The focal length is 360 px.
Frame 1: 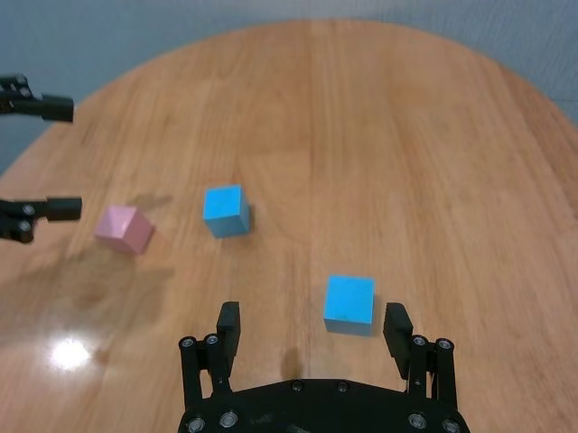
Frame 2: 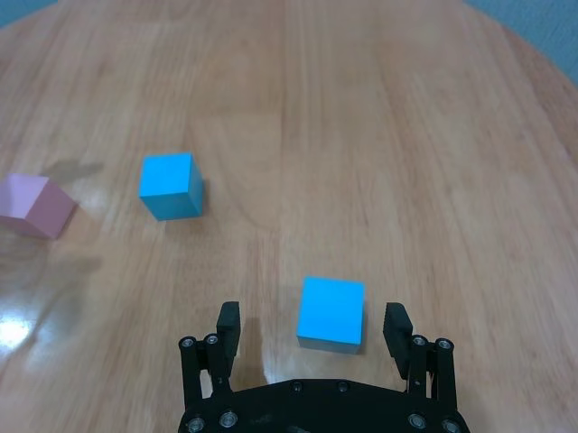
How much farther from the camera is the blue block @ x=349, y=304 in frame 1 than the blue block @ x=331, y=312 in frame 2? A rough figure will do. 54 millimetres
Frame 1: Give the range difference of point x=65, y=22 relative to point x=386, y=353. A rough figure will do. 360 millimetres
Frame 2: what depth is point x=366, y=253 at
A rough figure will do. 217 millimetres
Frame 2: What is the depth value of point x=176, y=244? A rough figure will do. 229 millimetres
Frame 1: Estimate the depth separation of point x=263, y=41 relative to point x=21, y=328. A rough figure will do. 177 millimetres
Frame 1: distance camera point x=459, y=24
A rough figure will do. 432 millimetres
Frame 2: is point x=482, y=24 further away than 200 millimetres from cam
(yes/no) yes
